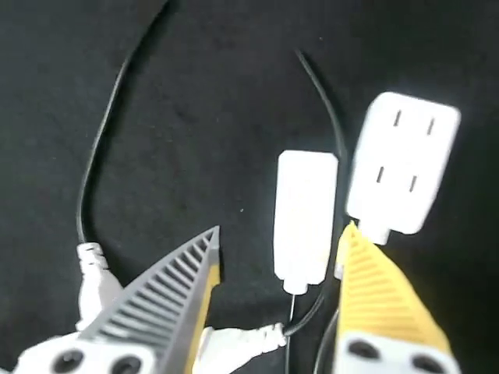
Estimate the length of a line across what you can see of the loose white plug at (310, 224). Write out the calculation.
Real size ≈ 2.2 cm
Edges: (274, 222), (332, 226)
Size in the image = √((332 − 274)² + (226 − 222)²) = 58 px
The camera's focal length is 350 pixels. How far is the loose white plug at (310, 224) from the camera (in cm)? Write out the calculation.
Distance = focal length × real size ÷ size in the image = 350 × 2.2 ÷ 58 = 13.3 cm
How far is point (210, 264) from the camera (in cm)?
11.1
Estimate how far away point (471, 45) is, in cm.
14.5
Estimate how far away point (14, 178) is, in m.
0.178
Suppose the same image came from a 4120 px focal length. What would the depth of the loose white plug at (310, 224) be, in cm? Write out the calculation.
Distance = focal length × real size ÷ size in the image = 4120 × 2.2 ÷ 58 = 156.3 cm
